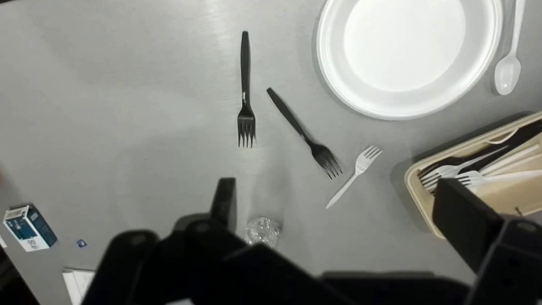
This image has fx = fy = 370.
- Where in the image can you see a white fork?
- (356, 175)
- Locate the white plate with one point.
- (407, 36)
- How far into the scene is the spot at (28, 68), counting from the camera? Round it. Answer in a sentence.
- The depth is 58 cm.
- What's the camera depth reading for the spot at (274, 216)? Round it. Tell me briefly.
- Close to 67 cm.
